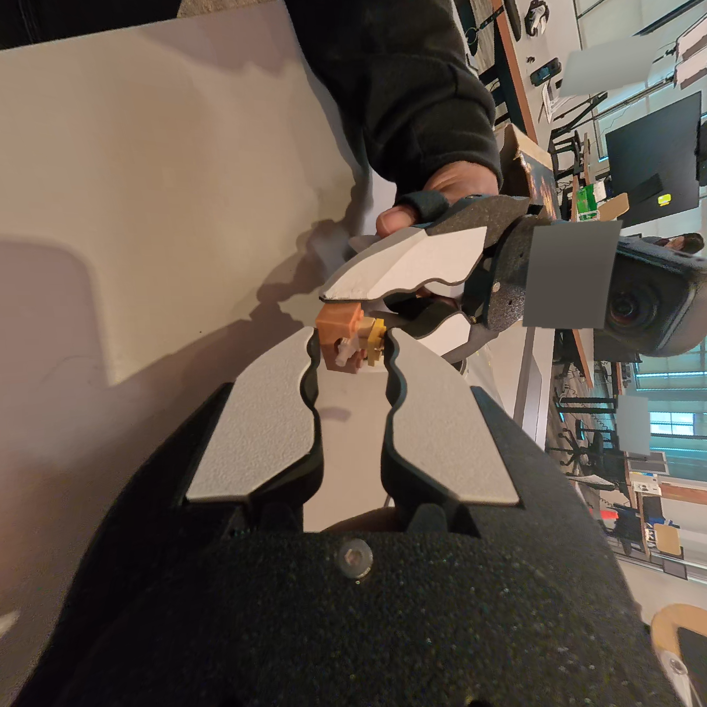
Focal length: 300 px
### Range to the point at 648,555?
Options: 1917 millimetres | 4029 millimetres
4029 millimetres

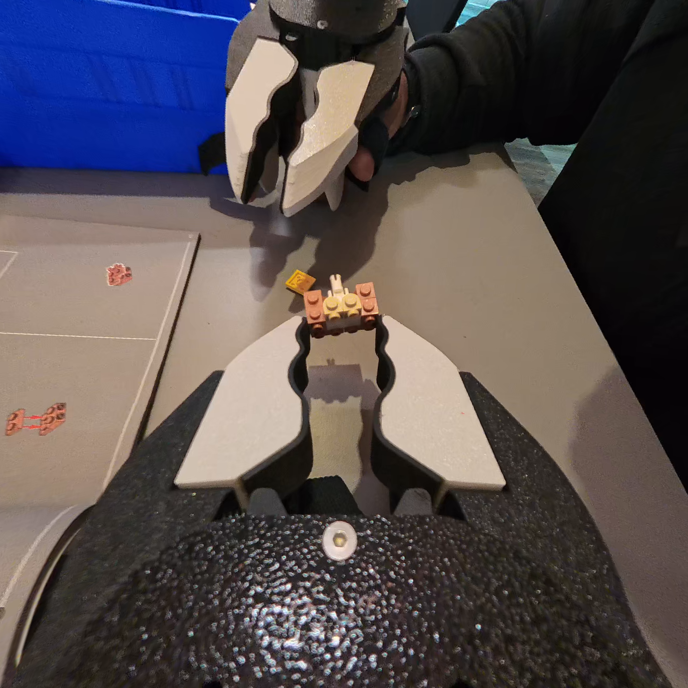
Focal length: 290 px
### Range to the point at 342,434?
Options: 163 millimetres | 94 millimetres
163 millimetres

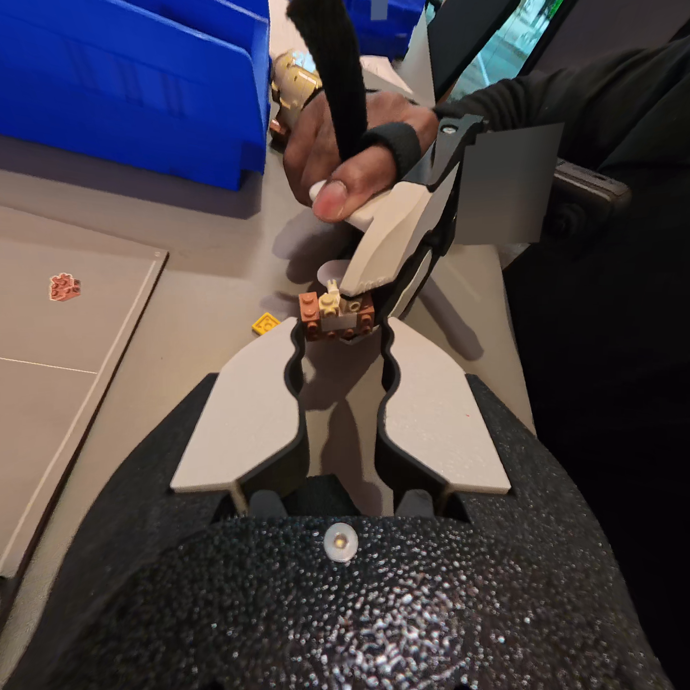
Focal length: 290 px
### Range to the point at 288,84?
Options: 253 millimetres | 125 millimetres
253 millimetres

